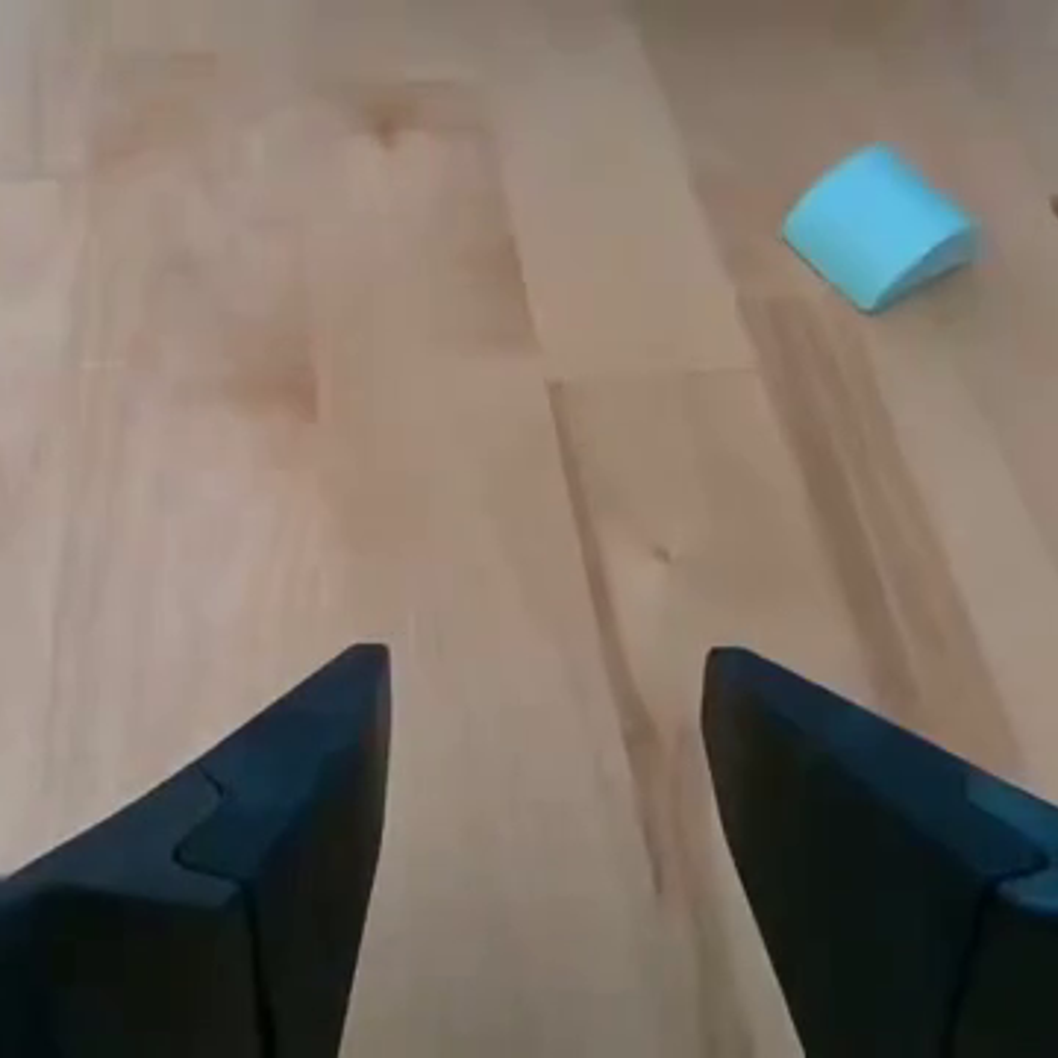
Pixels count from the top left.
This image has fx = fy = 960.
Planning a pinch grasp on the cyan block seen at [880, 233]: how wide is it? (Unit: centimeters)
approximately 3.3cm
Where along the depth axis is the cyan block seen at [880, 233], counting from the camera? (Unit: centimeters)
approximately 21.0cm
